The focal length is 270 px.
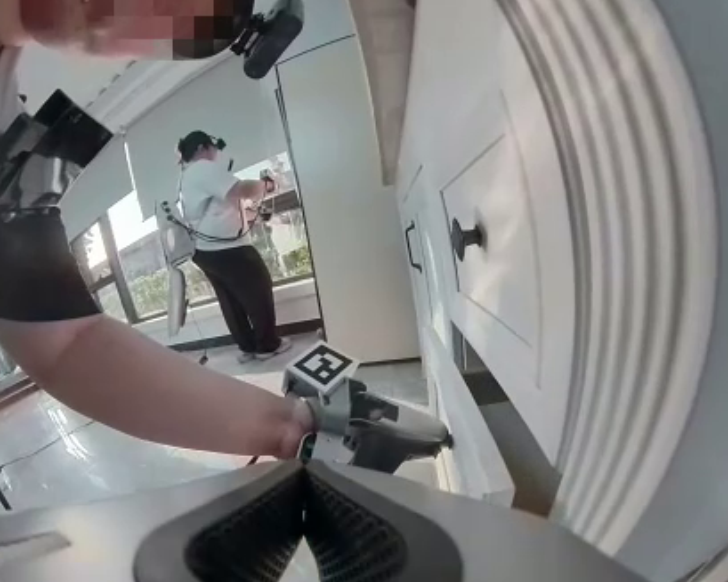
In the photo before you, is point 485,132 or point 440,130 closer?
point 485,132

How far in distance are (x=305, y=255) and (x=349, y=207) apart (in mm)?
1088

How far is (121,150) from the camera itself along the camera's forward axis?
2133 mm

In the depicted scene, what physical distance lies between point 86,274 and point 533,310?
15.263 feet

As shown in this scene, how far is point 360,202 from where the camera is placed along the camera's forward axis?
1277mm

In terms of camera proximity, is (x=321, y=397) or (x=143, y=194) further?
(x=143, y=194)

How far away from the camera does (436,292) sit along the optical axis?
50.5 centimetres

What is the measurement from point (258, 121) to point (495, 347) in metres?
2.526

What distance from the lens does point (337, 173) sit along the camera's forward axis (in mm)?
1298

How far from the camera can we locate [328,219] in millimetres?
1305

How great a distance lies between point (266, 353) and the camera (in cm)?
169.1

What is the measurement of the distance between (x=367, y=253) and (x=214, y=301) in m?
1.903

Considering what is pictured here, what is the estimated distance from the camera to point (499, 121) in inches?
5.21

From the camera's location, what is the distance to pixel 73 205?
7.633ft

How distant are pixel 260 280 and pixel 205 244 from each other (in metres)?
0.399

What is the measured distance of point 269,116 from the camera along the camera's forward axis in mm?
2002

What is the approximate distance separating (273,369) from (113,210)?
117.91 inches

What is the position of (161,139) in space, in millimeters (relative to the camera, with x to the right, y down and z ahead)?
(-1933, -1614, 2087)

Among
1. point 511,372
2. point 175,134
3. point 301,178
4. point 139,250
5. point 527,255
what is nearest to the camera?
point 527,255

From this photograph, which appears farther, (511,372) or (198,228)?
(198,228)

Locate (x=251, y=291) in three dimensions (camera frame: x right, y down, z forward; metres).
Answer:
(-0.680, -0.011, 1.550)

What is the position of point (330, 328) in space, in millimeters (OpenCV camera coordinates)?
(-165, 184, 1315)

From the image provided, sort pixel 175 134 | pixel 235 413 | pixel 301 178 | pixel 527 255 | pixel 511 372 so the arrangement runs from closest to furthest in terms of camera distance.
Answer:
pixel 527 255 → pixel 511 372 → pixel 235 413 → pixel 301 178 → pixel 175 134
